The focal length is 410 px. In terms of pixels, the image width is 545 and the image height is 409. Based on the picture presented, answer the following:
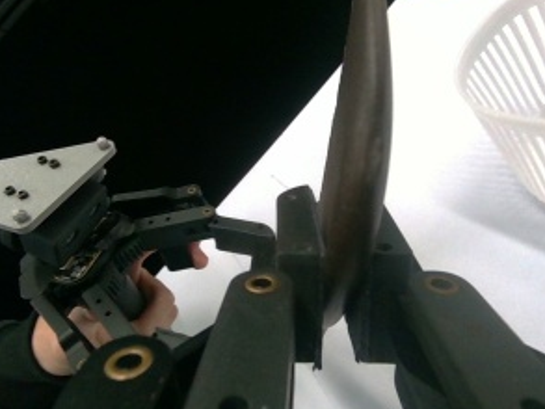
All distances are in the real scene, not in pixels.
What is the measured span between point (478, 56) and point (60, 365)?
322 millimetres

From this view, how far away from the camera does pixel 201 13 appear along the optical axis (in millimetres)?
1011

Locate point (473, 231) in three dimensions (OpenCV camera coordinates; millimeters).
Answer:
(135, 18, 266)

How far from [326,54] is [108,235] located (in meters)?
1.093

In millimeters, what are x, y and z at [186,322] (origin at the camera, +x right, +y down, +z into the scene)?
(-90, 126, 436)

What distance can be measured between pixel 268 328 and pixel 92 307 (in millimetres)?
175

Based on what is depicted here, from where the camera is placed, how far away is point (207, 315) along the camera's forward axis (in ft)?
1.372

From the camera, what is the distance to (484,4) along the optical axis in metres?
0.389

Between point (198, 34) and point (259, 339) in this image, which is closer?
point (259, 339)

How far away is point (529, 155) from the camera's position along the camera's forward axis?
0.645 ft

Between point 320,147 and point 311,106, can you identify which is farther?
point 311,106

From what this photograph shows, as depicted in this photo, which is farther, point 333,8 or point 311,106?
point 333,8

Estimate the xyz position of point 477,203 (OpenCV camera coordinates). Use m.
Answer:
(0.143, -0.001, 0.275)

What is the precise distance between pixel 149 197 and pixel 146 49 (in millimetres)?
856

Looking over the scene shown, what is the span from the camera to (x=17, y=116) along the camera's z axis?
3.030 feet

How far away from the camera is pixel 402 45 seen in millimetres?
448

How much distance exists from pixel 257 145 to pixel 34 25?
60.4 cm

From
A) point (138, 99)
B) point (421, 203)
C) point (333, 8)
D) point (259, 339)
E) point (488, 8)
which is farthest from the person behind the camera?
point (333, 8)

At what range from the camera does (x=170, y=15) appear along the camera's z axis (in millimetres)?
983

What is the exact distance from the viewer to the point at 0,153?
935 mm

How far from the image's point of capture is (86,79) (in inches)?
37.62

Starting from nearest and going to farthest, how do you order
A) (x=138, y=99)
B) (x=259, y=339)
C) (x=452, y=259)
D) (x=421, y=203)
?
(x=259, y=339) < (x=452, y=259) < (x=421, y=203) < (x=138, y=99)

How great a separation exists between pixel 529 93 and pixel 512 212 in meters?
0.079
